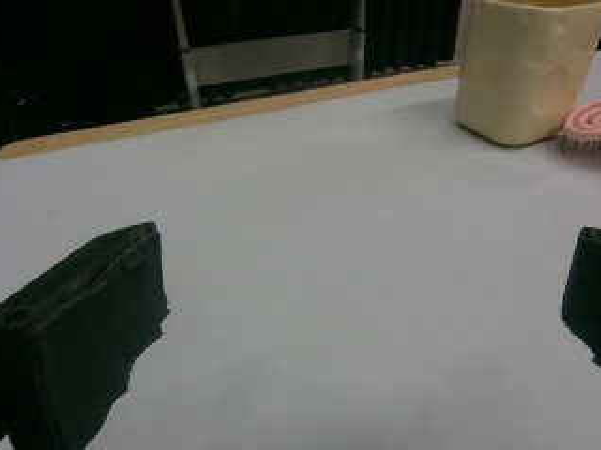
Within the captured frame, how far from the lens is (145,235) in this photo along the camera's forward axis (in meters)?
0.084

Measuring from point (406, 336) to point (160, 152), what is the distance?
26.9 cm

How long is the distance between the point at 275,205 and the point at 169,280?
91 mm

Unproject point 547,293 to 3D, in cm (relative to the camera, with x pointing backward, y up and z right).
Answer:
(-21.1, -3.7, 13.3)

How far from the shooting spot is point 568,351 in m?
0.182

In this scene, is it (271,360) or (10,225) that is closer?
(271,360)

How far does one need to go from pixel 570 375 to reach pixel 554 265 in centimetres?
7.7

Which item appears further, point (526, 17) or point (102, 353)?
point (526, 17)

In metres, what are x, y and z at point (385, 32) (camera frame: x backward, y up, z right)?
(-2.229, 1.067, 0.475)

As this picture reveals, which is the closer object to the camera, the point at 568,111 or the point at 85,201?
the point at 85,201

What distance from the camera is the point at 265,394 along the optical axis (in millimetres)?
174

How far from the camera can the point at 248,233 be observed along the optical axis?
0.264m

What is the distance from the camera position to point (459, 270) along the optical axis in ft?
0.747

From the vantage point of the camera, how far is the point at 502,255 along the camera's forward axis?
0.236m

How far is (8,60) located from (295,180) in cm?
167.5

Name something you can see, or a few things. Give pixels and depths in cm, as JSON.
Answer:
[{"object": "cup", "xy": [530, 64], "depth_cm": 29.8}]

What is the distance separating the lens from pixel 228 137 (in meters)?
0.383

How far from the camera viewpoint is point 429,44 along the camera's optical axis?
2341 millimetres
